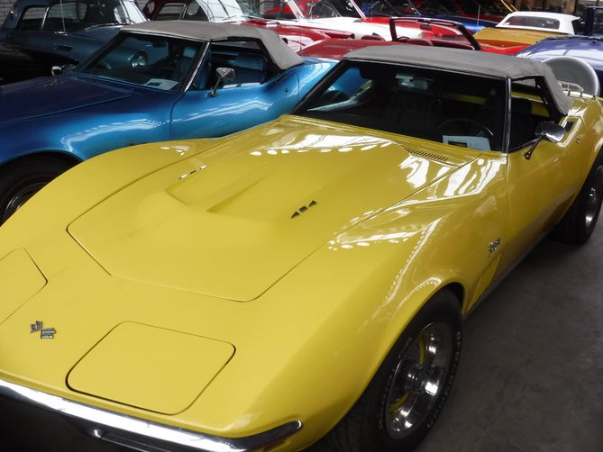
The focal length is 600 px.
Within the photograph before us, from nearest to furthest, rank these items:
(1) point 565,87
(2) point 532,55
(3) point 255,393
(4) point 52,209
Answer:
(3) point 255,393
(4) point 52,209
(1) point 565,87
(2) point 532,55

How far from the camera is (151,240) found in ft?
6.93

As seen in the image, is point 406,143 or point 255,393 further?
point 406,143

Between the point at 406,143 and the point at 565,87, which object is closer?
the point at 406,143

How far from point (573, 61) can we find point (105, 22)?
18.0 feet

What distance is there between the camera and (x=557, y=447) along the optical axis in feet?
7.49

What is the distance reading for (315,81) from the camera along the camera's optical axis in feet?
16.8

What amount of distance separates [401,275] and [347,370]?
38 cm

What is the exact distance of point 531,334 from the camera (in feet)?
9.91

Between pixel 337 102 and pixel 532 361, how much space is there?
66.1 inches

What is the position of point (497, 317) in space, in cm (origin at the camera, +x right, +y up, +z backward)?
(104, -49, -316)

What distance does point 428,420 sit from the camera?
2227 millimetres

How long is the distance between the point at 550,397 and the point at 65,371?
1.97 metres

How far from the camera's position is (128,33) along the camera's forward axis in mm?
4638

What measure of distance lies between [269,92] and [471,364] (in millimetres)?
2823

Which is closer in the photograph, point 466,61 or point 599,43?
point 466,61

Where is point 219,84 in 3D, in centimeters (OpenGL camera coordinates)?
(-60, 104, -437)

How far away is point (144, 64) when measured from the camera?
4.54m

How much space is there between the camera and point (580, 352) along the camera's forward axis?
9.49 ft

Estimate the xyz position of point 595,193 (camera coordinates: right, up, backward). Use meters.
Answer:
(1.99, 0.22, -4.01)

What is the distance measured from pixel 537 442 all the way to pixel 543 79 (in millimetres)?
1938

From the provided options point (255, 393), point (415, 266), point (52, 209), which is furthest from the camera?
point (52, 209)

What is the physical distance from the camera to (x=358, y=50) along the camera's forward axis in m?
3.38
